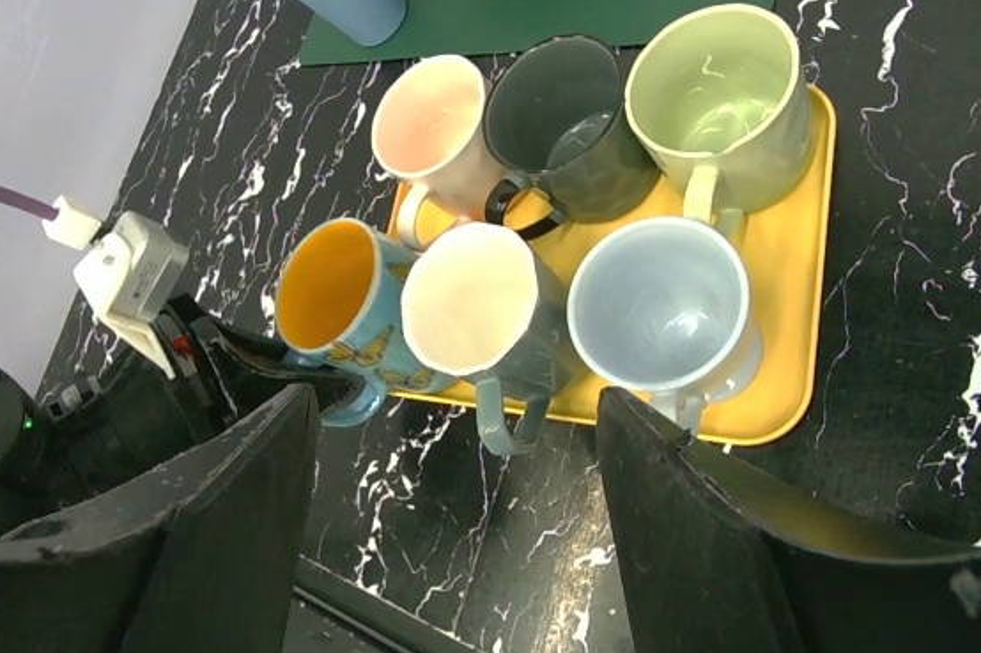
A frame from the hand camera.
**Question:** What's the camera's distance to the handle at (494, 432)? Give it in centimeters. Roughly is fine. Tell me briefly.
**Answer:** The camera is separated from the handle at (494, 432) by 34 cm.

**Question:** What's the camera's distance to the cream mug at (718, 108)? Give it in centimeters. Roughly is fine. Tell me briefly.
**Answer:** The camera is separated from the cream mug at (718, 108) by 41 cm.

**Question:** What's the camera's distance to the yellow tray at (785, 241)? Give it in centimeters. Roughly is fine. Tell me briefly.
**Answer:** The camera is separated from the yellow tray at (785, 241) by 39 cm.

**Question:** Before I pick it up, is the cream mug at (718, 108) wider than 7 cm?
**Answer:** yes

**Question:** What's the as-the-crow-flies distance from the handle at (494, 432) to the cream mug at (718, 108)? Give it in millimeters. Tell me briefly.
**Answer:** distance from the handle at (494, 432) to the cream mug at (718, 108) is roughly 238 mm

